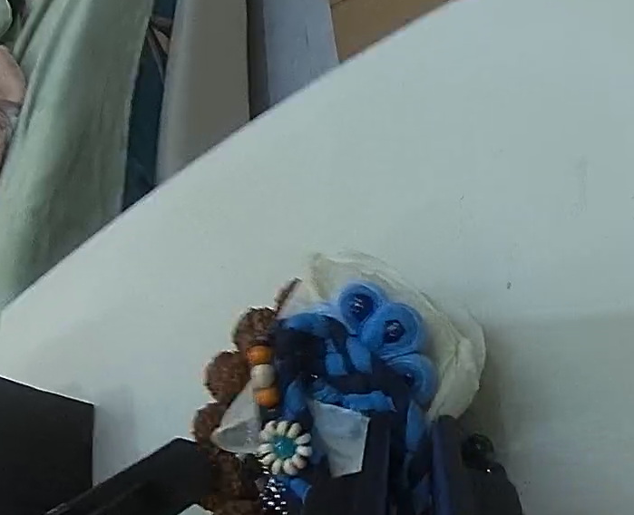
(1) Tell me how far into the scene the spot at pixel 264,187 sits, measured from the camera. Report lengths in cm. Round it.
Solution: Approximately 23 centimeters.
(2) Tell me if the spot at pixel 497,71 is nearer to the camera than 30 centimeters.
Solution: yes
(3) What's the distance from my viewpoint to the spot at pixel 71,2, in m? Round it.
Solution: Around 0.65 meters.
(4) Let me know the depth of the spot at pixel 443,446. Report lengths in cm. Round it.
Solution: About 10 centimeters.
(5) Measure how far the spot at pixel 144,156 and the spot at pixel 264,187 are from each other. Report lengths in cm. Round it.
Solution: About 44 centimeters apart.
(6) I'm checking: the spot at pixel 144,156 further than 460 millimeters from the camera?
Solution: yes
